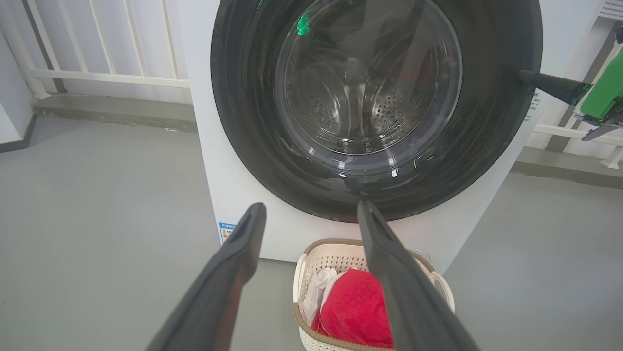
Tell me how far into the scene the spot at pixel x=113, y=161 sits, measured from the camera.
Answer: 106.3 cm
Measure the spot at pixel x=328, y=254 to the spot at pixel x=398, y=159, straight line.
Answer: 28.7 cm
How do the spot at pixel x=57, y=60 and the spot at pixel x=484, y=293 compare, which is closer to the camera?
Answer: The spot at pixel x=484, y=293
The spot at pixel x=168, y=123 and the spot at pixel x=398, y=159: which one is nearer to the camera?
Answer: The spot at pixel x=398, y=159
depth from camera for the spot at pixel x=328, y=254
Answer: 59.7 cm
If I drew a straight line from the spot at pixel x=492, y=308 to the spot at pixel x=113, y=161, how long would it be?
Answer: 154.7 cm
